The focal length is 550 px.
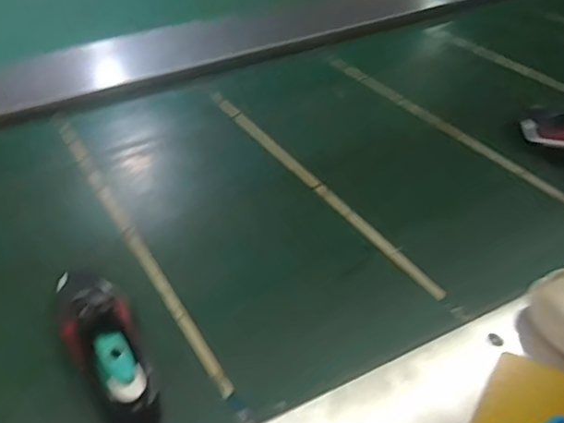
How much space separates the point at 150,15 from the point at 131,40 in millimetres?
127

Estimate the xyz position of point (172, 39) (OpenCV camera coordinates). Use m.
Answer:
(-0.455, -0.690, 2.213)

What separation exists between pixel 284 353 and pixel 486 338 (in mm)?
246

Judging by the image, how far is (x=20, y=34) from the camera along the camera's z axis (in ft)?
6.97

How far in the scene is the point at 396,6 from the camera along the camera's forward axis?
2010 millimetres

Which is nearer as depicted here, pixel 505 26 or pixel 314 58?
pixel 314 58

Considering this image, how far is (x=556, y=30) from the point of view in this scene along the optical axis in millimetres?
1469

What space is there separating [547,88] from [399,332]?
0.74 metres

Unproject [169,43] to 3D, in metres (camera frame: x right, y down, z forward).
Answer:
(-0.469, -0.675, 2.222)

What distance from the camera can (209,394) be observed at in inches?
23.73

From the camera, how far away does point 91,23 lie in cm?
211.6

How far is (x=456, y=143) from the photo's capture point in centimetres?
101.9

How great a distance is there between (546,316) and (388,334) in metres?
0.17

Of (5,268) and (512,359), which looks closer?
(512,359)

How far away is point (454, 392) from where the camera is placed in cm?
59.3

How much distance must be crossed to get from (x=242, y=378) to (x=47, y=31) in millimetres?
1904

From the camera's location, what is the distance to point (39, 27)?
210.4cm

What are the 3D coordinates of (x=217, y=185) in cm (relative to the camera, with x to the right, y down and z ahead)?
(-11.2, -4.2, 90.2)

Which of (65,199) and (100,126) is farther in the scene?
(100,126)

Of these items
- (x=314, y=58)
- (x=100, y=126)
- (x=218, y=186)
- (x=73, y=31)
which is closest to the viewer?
(x=218, y=186)

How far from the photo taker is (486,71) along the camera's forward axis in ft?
4.30

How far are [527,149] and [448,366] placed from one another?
519 mm

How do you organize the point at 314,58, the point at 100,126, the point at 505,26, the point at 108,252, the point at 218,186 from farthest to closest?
the point at 505,26 → the point at 314,58 → the point at 100,126 → the point at 218,186 → the point at 108,252
